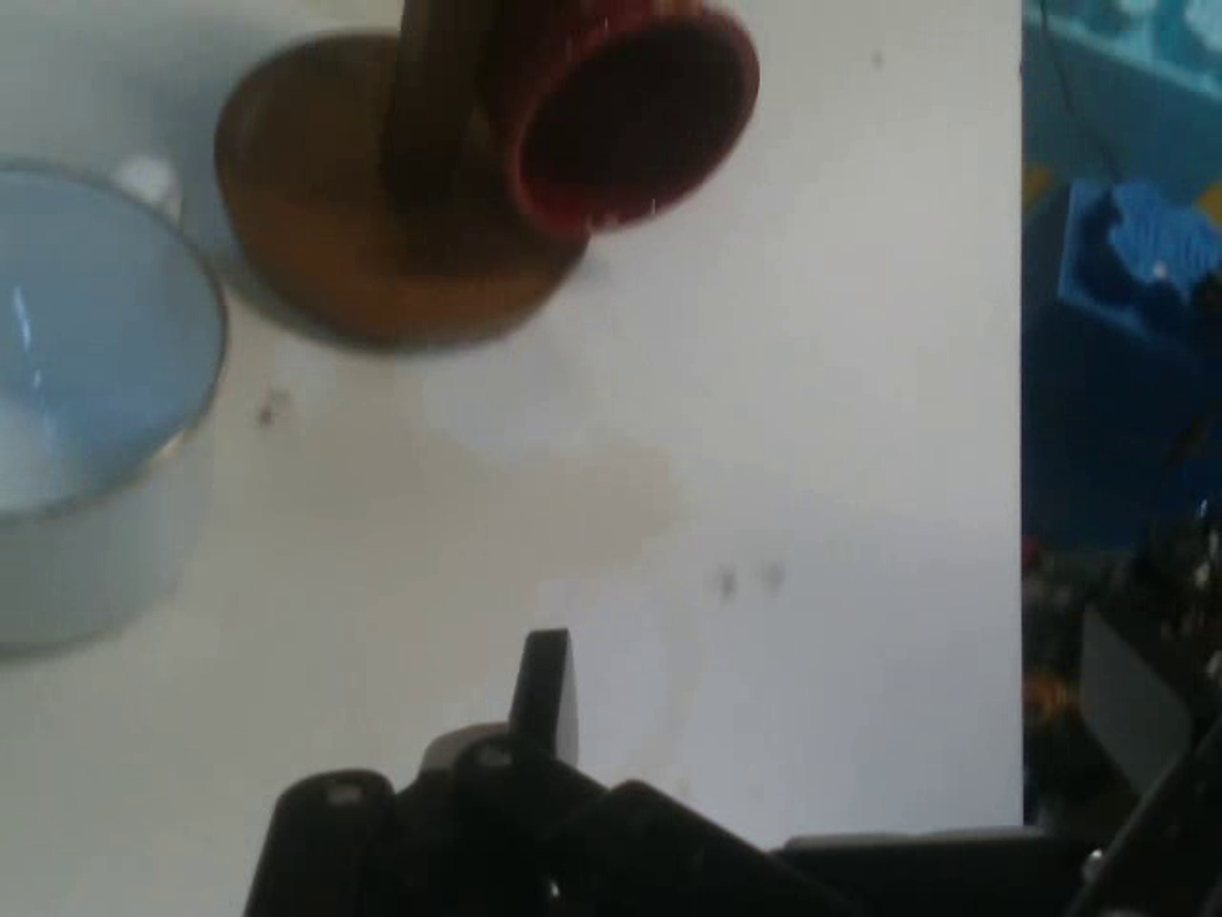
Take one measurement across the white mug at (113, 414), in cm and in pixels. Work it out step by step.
Real size ~ 12.8 cm
Endpoints: (113, 178), (113, 625)
Apparent size = 625 - 178 = 447 px
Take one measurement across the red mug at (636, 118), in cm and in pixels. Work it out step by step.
Real size ~ 9.4 cm
Endpoints: (489, 118), (747, 118)
Apparent size = 747 - 489 = 258 px
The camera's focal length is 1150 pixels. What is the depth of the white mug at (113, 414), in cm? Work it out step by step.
Distance = focal length * real size / apparent size = 1150 * 12.8 / 447 = 32.9 cm
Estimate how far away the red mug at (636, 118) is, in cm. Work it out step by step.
Distance = focal length * real size / apparent size = 1150 * 9.4 / 258 = 41.9 cm
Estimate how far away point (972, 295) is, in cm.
55.9
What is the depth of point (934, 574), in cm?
47.1
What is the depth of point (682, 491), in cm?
45.4
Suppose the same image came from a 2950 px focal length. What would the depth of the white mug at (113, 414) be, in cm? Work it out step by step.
Distance = focal length * real size / apparent size = 2950 * 12.8 / 447 = 84.5 cm
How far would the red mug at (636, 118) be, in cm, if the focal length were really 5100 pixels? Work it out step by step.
Distance = focal length * real size / apparent size = 5100 * 9.4 / 258 = 185.8 cm
